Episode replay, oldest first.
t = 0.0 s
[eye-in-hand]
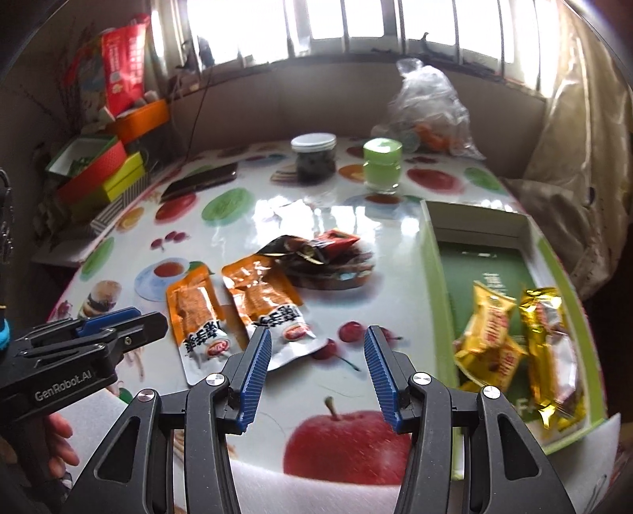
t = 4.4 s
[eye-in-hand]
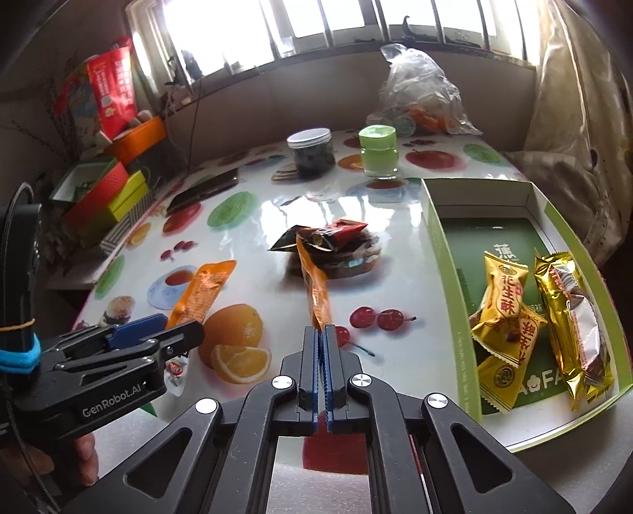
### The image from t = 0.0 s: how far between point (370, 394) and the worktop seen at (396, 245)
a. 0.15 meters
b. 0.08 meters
a. 0.15 meters

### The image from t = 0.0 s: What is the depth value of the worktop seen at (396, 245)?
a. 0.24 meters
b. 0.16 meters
a. 0.24 meters

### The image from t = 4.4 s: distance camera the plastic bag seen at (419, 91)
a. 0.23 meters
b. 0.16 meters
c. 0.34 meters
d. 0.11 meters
c. 0.34 meters

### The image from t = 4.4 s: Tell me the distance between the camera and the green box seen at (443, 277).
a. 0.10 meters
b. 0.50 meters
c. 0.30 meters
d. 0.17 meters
d. 0.17 meters

